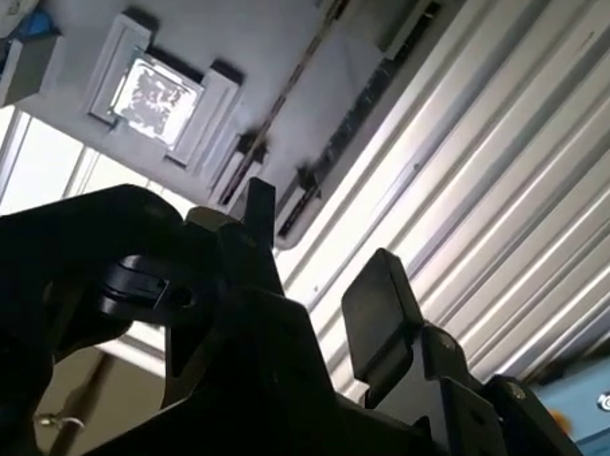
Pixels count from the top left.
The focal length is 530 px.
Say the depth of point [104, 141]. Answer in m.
0.285 metres

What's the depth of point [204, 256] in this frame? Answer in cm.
10.4 centimetres

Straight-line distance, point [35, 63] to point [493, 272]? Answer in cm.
27.6 centimetres

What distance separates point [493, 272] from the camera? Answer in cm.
32.9 centimetres

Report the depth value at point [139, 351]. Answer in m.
0.357 metres

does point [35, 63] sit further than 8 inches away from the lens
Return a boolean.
true

